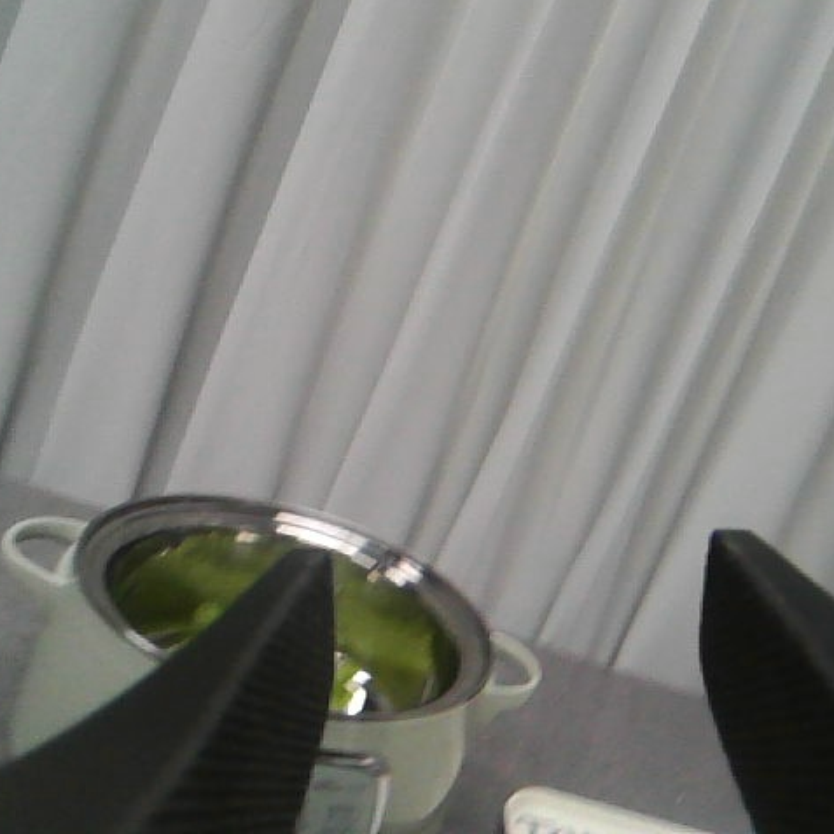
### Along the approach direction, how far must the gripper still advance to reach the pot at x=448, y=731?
246 millimeters

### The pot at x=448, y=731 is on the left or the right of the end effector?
Left

